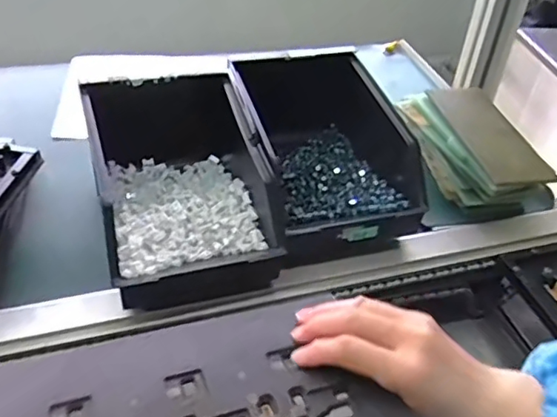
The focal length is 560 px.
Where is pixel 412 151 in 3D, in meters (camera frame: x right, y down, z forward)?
(0.135, -0.057, 0.562)

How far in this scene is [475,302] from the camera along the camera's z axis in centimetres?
65.3

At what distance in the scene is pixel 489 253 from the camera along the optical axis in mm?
605

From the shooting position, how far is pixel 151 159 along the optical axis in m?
0.653

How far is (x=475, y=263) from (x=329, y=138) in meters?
0.240

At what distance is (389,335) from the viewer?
368 millimetres

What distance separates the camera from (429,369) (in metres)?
0.356

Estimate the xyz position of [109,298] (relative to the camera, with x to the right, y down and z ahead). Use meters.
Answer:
(-0.154, 0.082, 0.521)

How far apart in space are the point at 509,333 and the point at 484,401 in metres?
0.293

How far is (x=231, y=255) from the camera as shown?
53.3cm

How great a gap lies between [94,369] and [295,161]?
0.357 m

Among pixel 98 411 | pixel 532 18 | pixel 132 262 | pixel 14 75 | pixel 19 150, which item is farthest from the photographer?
pixel 532 18

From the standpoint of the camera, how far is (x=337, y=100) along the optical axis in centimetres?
70.7

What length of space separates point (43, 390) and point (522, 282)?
45.5 cm

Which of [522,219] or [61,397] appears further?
[522,219]

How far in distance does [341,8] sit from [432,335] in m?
0.781

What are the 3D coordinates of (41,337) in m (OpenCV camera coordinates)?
(-0.206, 0.112, 0.498)

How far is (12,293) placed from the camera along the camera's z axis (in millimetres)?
553

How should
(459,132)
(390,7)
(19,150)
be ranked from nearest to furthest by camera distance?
(19,150)
(459,132)
(390,7)

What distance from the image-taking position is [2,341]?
49.3 cm

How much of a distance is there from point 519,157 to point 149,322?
17.32 inches

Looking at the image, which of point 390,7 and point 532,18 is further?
point 532,18

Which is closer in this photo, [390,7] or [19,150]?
[19,150]
